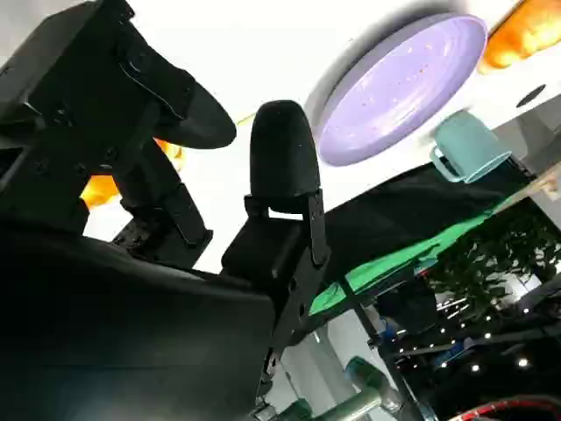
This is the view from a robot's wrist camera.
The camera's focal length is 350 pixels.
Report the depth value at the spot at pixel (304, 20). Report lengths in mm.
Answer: 233 mm.
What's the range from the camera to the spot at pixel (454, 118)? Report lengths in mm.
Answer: 530 mm.
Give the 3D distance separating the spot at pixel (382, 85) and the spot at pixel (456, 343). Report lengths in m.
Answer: 5.944 m.
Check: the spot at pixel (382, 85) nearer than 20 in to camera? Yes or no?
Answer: Yes.
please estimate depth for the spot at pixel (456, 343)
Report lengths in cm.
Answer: 525.3 cm.
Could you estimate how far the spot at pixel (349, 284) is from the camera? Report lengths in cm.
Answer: 103.5 cm.
